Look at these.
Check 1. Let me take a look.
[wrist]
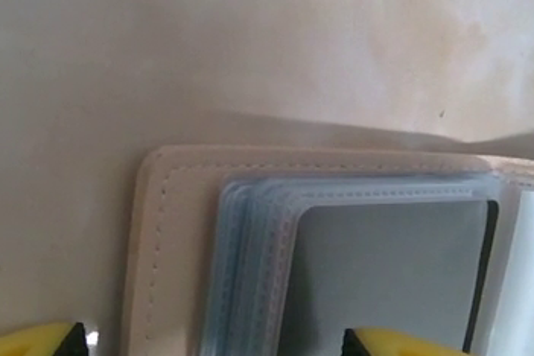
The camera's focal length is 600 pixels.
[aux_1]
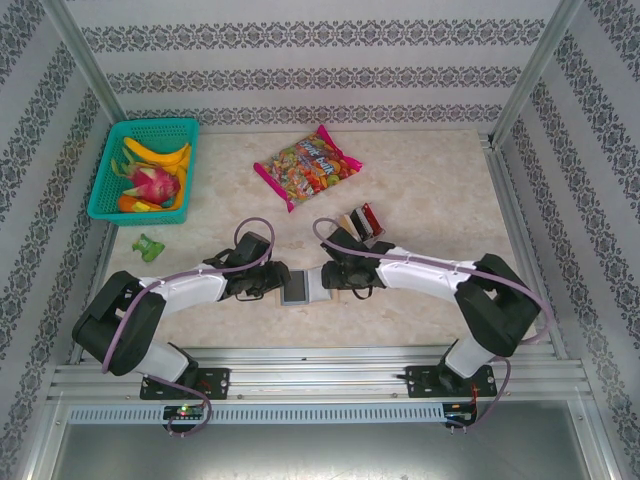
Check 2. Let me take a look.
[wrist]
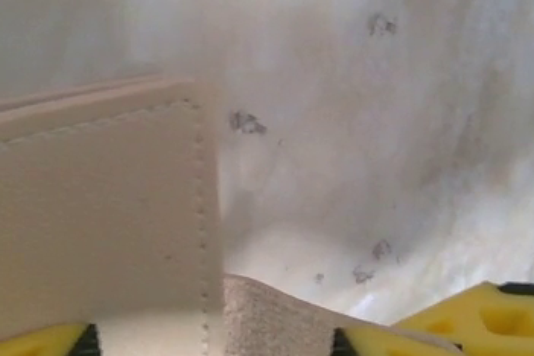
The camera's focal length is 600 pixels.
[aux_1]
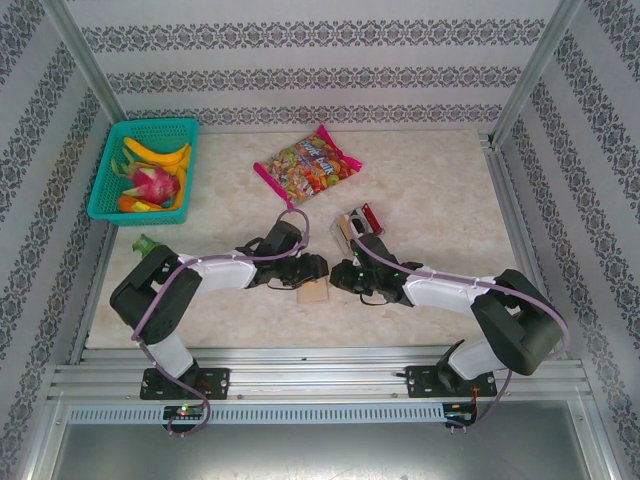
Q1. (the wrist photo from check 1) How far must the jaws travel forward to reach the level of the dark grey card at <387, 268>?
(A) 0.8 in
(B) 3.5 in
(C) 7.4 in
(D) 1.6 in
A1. (A) 0.8 in

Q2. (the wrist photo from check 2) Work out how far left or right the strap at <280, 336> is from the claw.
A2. right 0.5 in

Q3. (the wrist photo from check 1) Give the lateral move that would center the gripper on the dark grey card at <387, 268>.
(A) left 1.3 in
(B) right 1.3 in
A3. (B) right 1.3 in

